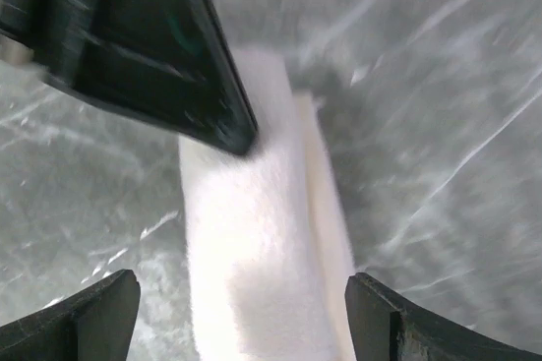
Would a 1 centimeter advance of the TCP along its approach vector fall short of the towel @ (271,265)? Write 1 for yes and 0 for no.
1
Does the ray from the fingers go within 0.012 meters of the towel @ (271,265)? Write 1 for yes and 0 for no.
0
